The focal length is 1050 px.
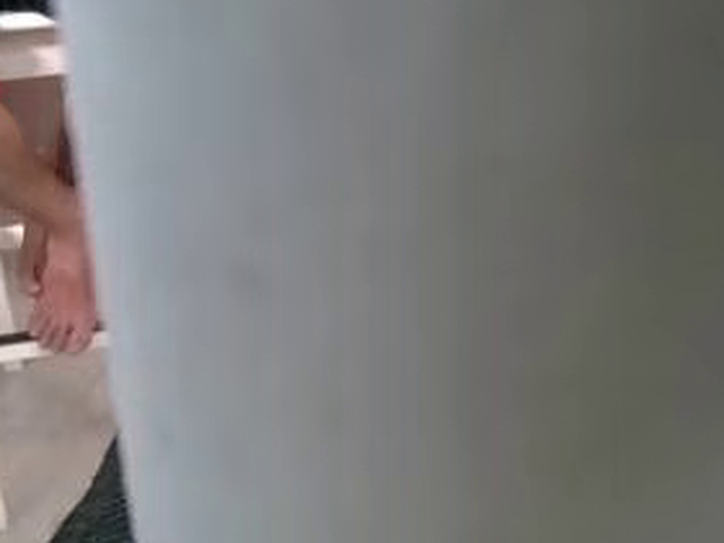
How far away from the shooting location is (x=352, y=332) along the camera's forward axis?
51 mm

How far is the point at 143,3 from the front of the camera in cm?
5.2

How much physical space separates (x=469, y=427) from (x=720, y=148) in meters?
0.018

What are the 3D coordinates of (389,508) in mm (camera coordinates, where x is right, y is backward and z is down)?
(1, -54, 12)

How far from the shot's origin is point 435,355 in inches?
1.97

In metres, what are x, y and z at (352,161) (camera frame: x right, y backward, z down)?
(0.000, -0.048, -0.005)

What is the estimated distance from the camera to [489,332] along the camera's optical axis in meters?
0.049

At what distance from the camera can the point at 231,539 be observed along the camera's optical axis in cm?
5.9

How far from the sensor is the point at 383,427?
0.052 metres

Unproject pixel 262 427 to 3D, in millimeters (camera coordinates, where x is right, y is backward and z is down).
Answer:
(-5, -55, 8)

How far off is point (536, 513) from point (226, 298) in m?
0.019

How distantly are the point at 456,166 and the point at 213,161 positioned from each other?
0.49 inches

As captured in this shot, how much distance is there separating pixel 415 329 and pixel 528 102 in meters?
0.012

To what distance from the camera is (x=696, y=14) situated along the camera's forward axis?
0.042 m

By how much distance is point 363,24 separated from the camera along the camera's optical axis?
4.6 centimetres

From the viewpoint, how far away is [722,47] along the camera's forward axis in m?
0.042
